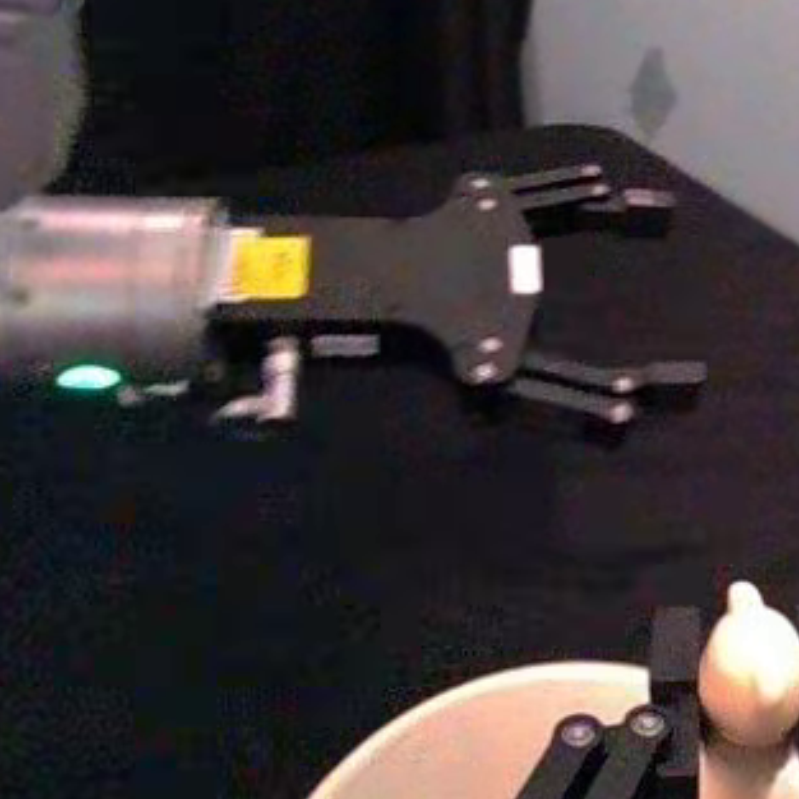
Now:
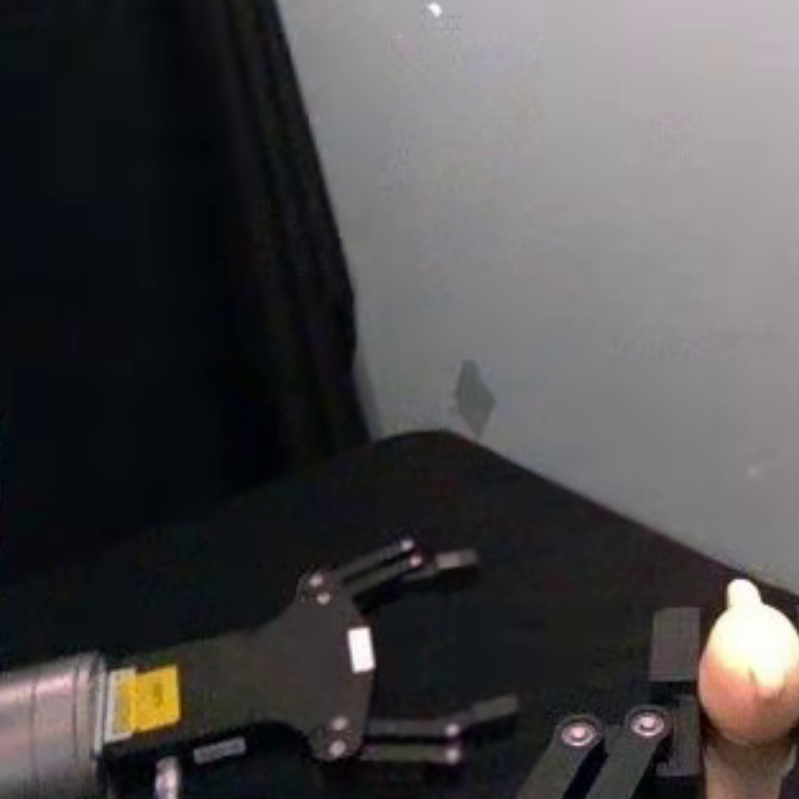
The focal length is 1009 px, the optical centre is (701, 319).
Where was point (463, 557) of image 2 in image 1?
[658, 198]
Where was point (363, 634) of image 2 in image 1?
[531, 253]
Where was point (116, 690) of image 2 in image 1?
[235, 248]
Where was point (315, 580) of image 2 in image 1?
[478, 183]
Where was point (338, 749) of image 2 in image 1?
[486, 372]
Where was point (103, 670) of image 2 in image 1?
[222, 222]
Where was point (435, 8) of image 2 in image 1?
out of view
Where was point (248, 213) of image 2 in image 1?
out of view
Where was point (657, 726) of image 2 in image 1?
on the gripper
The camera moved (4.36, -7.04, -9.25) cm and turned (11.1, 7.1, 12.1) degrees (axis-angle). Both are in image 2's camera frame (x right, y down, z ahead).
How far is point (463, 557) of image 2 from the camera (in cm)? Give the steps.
Match in image 1: (658, 198)
Lens distortion: small
With the camera's turn undone = (658, 198) rotated by (-11.1, -7.1, -12.1) degrees = (528, 418)
Parallax in y = 418 - 557 = -139 px
Pixels from centre = 418 - 319 = 99 px
Depth = (focal length * move down - pixels from centre * move ahead) / parallax = (1009 * (-7.04) - 99 * (-9.25)) / (-139) = (-7103.36 - (-915.75)) / (-139) = -6187.61 / (-139) = 44.5 cm
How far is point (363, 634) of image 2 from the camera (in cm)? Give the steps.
Match in image 1: (531, 253)
Lens distortion: small
With the camera's turn undone = (531, 253) rotated by (-11.1, -7.1, -12.1) degrees = (408, 501)
Parallax in y = 501 - 634 = -133 px
Pixels from centre = 501 - 319 = 182 px
Depth = (focal length * move down - pixels from centre * move ahead) / parallax = (1009 * (-7.04) - 182 * (-9.25)) / (-133) = (-7103.36 - (-1683.5)) / (-133) = -5419.86 / (-133) = 40.8 cm
